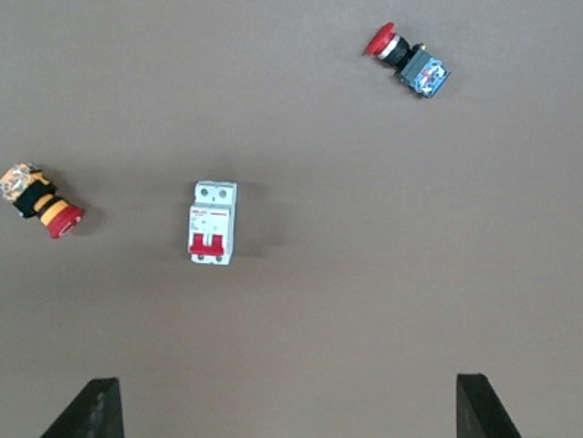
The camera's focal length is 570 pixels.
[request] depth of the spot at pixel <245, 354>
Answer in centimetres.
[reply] 62.6cm
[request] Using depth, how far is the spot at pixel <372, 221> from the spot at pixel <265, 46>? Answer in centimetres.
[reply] 20.8cm
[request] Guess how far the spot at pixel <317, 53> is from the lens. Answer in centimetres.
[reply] 55.2cm
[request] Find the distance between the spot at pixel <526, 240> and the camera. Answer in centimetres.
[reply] 59.3cm
